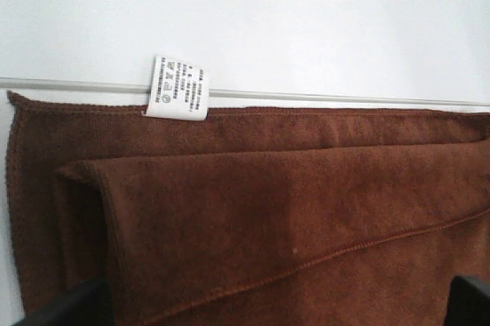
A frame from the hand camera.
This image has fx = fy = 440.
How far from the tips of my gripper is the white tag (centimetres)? 13.1 cm.
